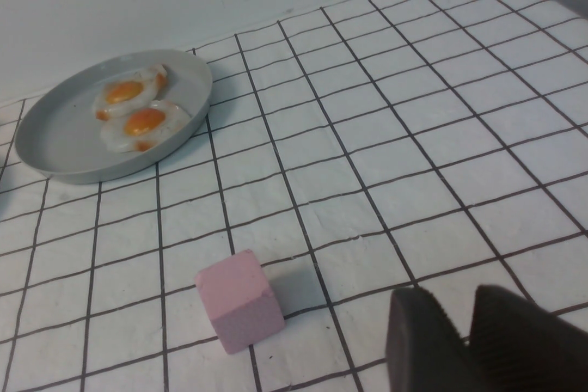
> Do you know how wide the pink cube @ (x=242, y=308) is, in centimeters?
The real-world width of the pink cube @ (x=242, y=308) is close to 3.4 centimeters.
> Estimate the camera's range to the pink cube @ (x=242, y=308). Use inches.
The distance between the lens and the pink cube @ (x=242, y=308) is 9.6 inches.
